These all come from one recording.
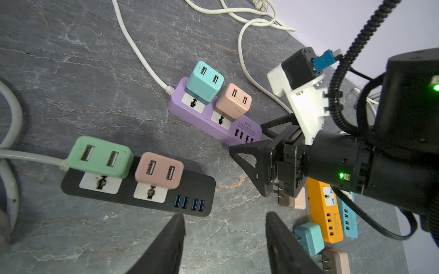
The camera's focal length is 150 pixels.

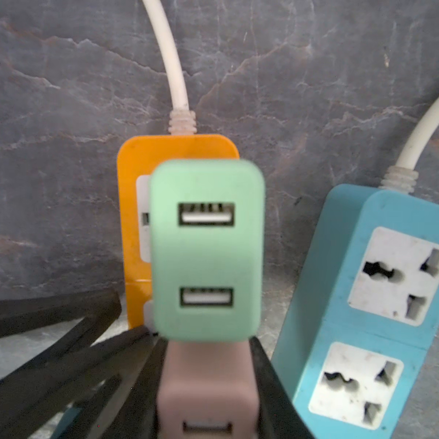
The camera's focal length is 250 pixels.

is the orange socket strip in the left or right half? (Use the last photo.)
left

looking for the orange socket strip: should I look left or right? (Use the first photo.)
right

